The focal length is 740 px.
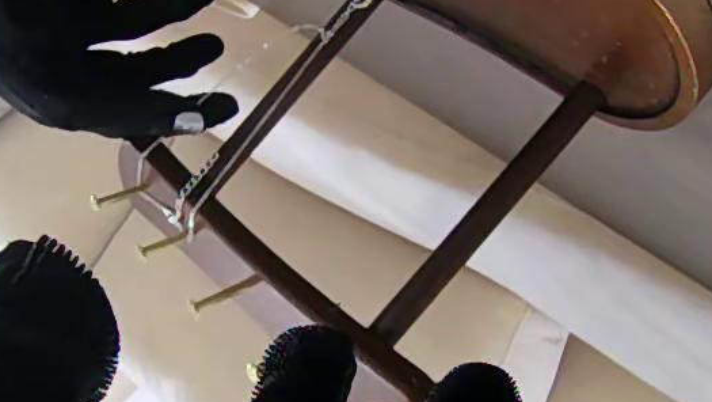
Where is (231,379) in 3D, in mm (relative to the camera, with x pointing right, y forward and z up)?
(-93, 551, -134)

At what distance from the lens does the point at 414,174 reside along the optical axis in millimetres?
586

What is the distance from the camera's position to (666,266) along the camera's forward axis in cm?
49.1

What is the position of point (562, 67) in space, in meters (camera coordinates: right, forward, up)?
(0.091, 0.330, 0.058)

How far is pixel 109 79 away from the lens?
1.199 feet

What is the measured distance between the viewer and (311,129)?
63.1 cm

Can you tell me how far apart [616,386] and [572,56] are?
0.814ft

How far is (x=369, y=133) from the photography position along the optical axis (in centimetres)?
61.2

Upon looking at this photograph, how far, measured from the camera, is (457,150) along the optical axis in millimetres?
589

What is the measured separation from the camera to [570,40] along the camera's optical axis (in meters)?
0.305

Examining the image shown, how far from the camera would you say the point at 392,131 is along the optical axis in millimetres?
609

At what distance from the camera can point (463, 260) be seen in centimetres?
31.0

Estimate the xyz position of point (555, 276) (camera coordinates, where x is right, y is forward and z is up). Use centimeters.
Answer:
(13.8, 51.1, -5.2)

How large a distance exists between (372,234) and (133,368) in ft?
0.723

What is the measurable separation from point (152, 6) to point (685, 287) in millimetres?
373
